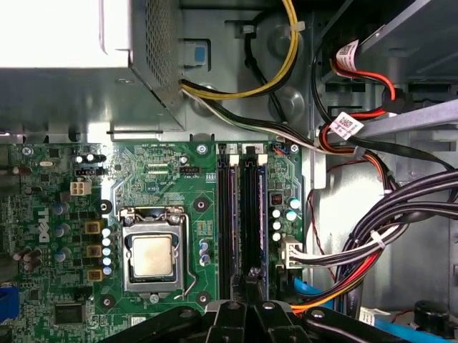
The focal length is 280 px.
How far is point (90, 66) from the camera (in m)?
0.08
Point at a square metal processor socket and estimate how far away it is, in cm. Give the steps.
Location: (152, 260)
Opposite edges: (151, 235), (153, 277)
Size in the image = sqrt((153 - 151)**2 + (277 - 235)**2) = 42 px
Real size ~ 3.2 cm
Distance from the camera = focal length * real size / size in the image = 280 * 3.2 / 42 = 21.3 cm
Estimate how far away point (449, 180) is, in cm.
15.6
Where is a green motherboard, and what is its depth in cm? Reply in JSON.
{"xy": [64, 203], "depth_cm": 21.7}
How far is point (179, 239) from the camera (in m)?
0.22
